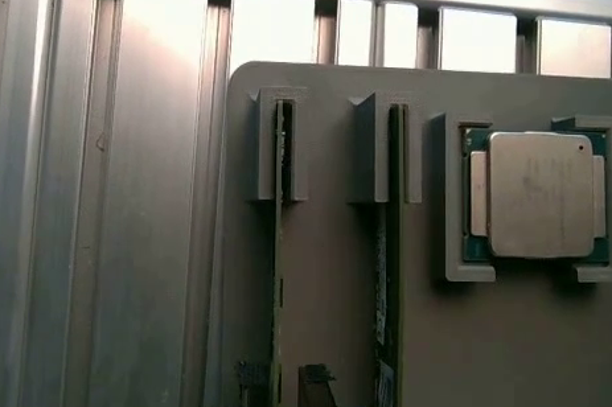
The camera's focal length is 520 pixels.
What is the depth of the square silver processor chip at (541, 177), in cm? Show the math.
Actual span ~ 4.3 cm
Edge pixels: (541, 132), (541, 258)
Apparent span = 258 - 132 = 126 px
Depth = focal length * actual span / apparent span = 520 * 4.3 / 126 = 17.7 cm
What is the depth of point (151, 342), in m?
0.184
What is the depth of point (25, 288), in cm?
18.2
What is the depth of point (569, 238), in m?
0.175
